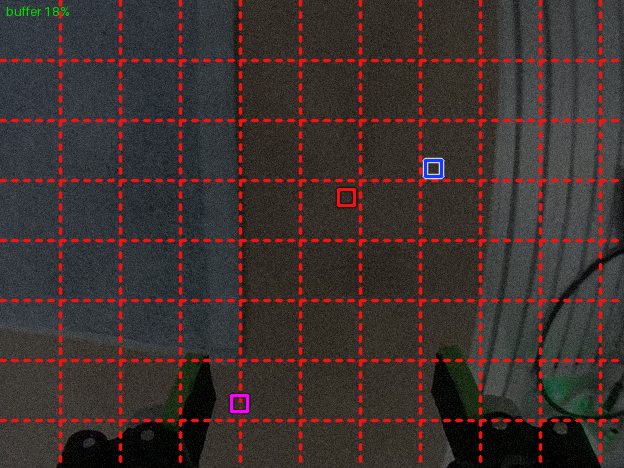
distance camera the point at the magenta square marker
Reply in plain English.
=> About 23.7 centimetres.
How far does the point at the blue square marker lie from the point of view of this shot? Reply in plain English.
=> 18.6 centimetres from the camera.
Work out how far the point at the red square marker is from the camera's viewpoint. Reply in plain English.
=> It's about 19.3 centimetres away.
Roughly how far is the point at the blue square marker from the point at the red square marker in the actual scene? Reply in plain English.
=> roughly 4.4 centimetres
